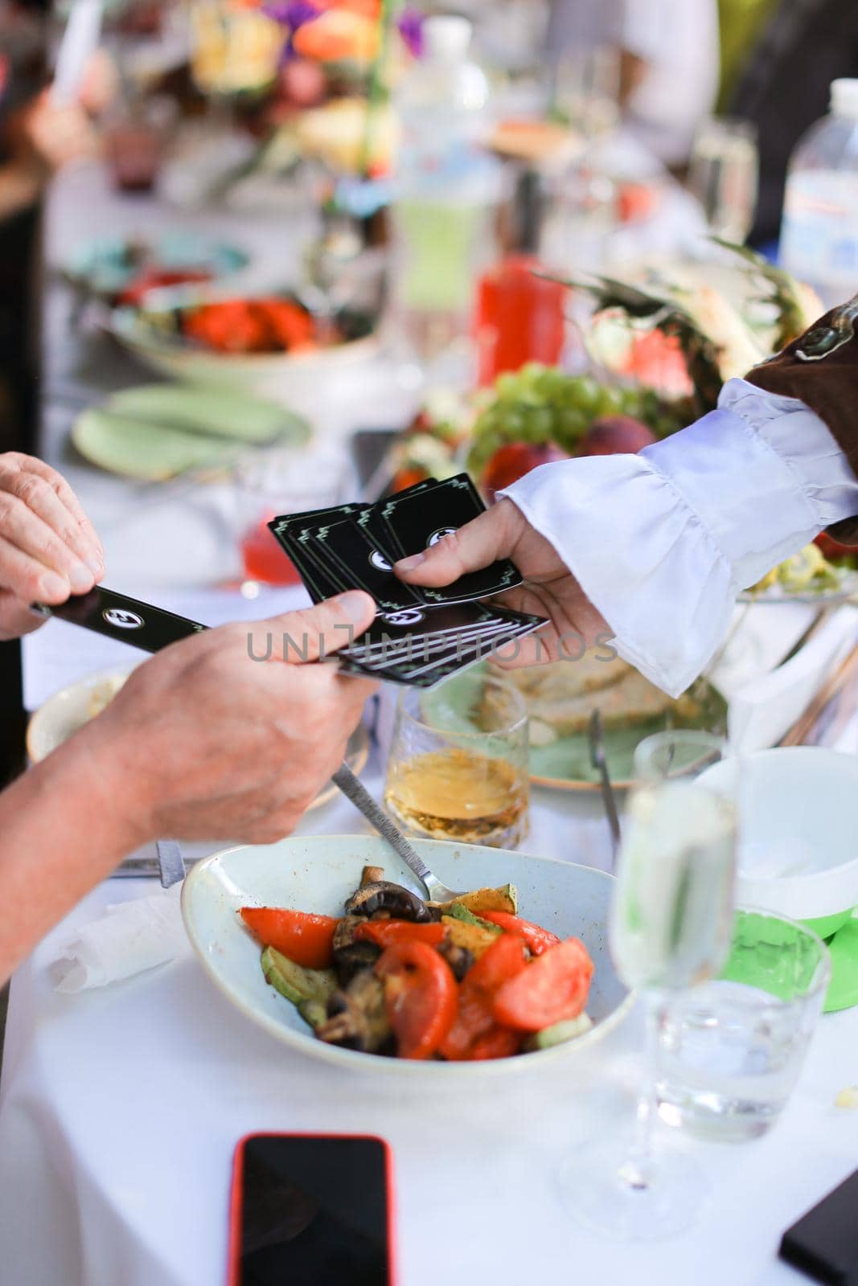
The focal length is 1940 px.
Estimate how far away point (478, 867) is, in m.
0.98
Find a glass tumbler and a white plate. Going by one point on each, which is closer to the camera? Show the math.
Glass tumbler: pixel (744, 1030), depth ≈ 84.8 cm
White plate: pixel (328, 893), depth ≈ 96.3 cm
Depths: 84.8 < 96.3
Answer: glass tumbler
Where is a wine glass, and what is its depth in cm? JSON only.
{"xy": [662, 970], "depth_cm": 77.4}
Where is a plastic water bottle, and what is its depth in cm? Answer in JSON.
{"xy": [441, 192], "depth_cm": 182.7}
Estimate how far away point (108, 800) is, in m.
0.86
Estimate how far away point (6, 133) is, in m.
2.36
